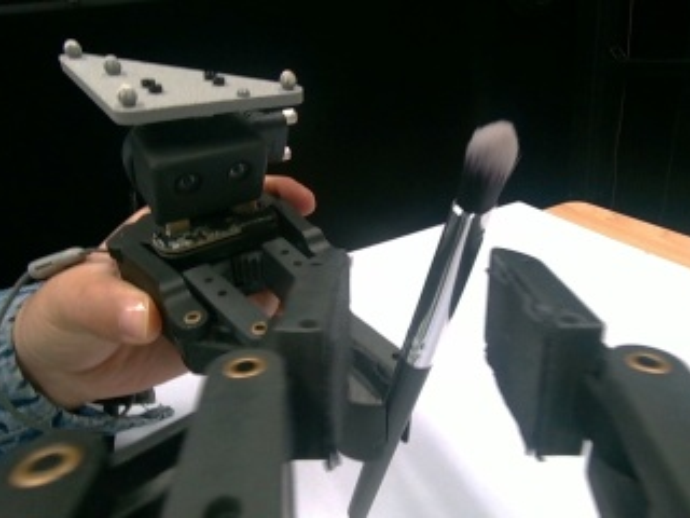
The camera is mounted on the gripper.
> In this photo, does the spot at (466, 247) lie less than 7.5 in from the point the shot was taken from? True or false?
True.
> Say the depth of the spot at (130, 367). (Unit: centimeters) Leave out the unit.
24.1
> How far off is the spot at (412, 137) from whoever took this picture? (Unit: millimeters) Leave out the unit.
1111
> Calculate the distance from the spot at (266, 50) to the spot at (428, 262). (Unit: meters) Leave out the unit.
0.592
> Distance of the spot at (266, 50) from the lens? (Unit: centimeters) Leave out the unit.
88.5
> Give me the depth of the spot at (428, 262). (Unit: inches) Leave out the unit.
20.1
